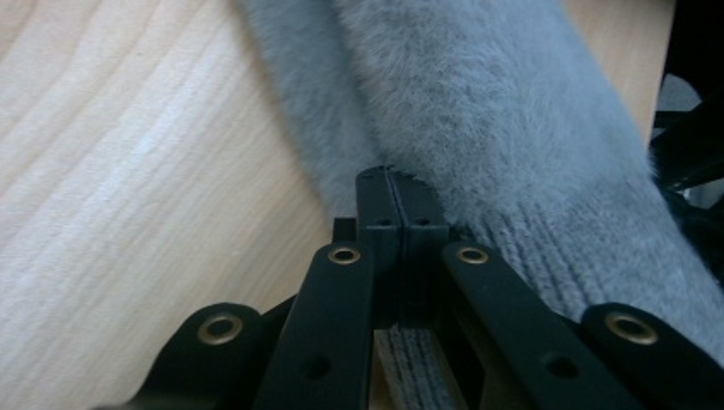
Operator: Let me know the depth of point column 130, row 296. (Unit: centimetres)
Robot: It's roughly 11.1 cm from the lens.
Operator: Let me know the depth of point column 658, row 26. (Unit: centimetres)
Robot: It's roughly 25.0 cm from the lens.
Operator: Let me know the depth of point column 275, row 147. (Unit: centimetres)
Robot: It's roughly 13.9 cm from the lens.
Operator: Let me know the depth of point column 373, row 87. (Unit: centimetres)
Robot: It's roughly 13.2 cm from the lens.
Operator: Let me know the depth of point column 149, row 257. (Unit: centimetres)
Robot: It's roughly 11.5 cm from the lens.
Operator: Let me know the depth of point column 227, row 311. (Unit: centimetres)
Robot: It's roughly 6.4 cm from the lens.
